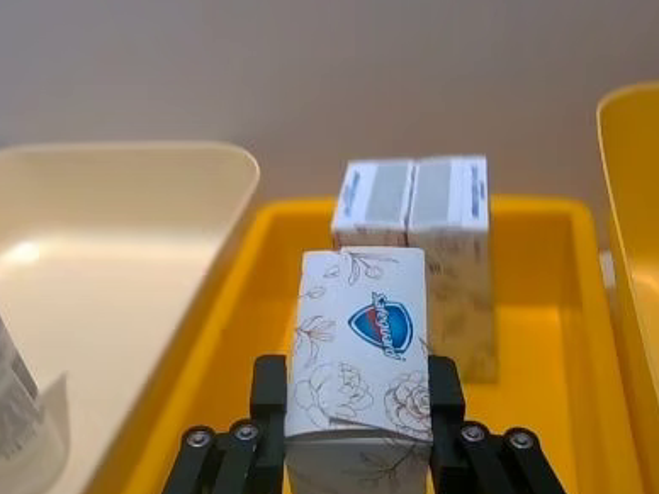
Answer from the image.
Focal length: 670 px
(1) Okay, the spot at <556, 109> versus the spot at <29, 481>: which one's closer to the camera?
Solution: When the spot at <556, 109> and the spot at <29, 481> are compared by distance to the camera, the closer is the spot at <29, 481>.
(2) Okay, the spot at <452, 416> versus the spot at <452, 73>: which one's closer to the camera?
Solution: When the spot at <452, 416> and the spot at <452, 73> are compared by distance to the camera, the closer is the spot at <452, 416>.
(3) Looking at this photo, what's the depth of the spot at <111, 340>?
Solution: The scene depth at the spot at <111, 340> is 42.0 centimetres.
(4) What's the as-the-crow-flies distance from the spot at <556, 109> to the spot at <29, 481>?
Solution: The spot at <29, 481> lies at a distance from the spot at <556, 109> of about 34.2 centimetres.
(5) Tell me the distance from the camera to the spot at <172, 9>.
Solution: Seen from the camera, the spot at <172, 9> lies at a depth of 39.7 centimetres.
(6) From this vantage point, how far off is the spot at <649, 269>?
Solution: The spot at <649, 269> has a depth from the camera of 39.4 centimetres.
